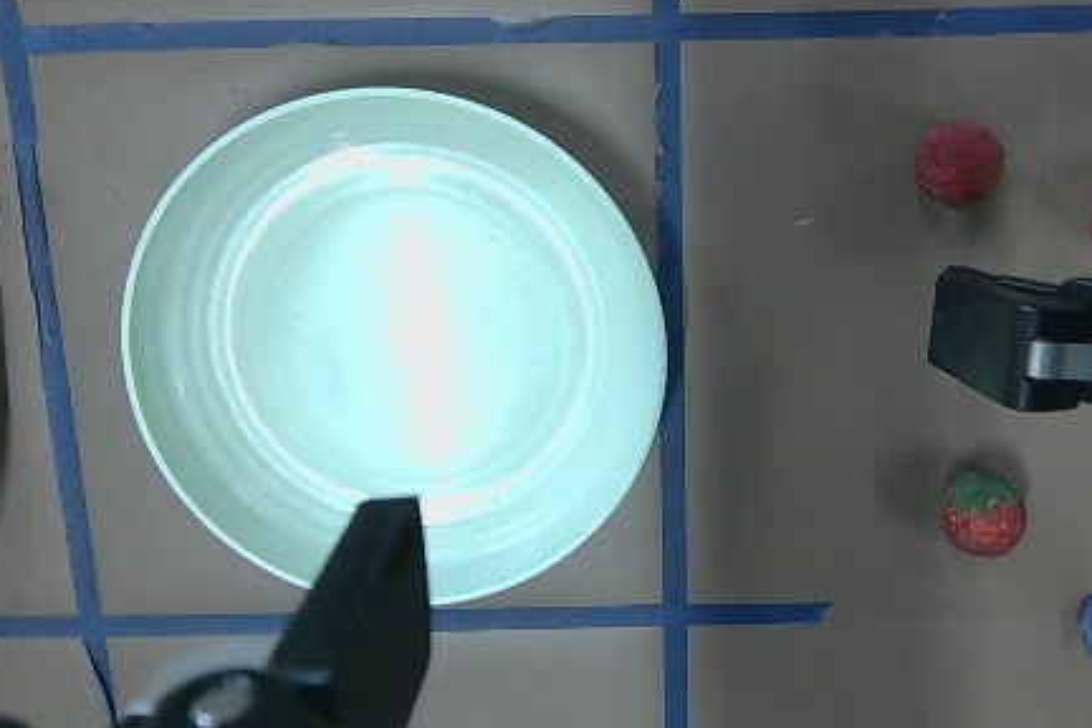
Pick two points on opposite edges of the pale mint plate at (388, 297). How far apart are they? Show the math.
Actual size ≈ 19.6 cm
Opposite edges: (125, 307), (662, 376)
Apparent size = √((662 - 125)² + (376 - 307)²) = 541 px
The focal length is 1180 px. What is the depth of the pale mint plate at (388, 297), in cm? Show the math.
Distance from the camera = focal length × actual size / apparent size = 1180 × 19.6 / 541 = 42.8 cm
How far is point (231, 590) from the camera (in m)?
0.477
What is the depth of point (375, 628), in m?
0.123
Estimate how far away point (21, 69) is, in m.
0.430
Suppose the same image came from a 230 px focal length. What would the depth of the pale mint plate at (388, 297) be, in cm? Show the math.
Distance from the camera = focal length × actual size / apparent size = 230 × 19.6 / 541 = 8.3 cm
